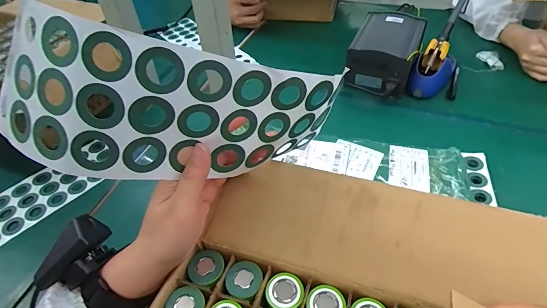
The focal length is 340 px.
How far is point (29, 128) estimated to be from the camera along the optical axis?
0.798 feet

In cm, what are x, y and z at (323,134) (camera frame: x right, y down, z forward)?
(11.5, -4.5, 79.0)

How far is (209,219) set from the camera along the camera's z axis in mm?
338

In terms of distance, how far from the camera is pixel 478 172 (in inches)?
21.20

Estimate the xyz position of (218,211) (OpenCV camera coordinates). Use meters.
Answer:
(-0.055, 0.057, 0.339)

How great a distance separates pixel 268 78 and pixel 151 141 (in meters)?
0.10

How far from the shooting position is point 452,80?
72.4cm

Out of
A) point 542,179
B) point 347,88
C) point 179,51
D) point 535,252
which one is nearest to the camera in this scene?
point 179,51

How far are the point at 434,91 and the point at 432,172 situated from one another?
0.775 feet

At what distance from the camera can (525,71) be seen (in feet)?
2.38

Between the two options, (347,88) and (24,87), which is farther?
(347,88)

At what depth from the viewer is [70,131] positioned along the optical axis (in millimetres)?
235

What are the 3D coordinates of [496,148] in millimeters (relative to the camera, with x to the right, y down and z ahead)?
(390, -10, 594)

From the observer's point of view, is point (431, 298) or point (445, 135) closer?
point (431, 298)

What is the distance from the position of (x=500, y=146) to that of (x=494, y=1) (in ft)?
1.51

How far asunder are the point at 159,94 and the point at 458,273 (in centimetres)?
27.3

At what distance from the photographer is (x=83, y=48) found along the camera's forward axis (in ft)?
0.73

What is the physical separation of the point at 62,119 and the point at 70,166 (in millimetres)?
36

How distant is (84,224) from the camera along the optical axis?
11.99 inches

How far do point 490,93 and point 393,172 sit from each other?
338 millimetres

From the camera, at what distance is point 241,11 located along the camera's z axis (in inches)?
34.38

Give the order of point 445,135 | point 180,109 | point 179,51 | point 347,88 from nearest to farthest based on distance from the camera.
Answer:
point 179,51 < point 180,109 < point 445,135 < point 347,88

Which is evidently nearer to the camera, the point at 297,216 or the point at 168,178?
the point at 168,178
